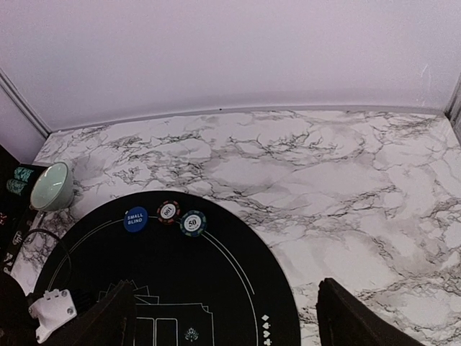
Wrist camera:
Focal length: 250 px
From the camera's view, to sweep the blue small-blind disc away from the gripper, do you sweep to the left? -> Yes
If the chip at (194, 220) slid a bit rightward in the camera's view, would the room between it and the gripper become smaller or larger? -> Smaller
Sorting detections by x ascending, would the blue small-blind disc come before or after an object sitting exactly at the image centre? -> Before
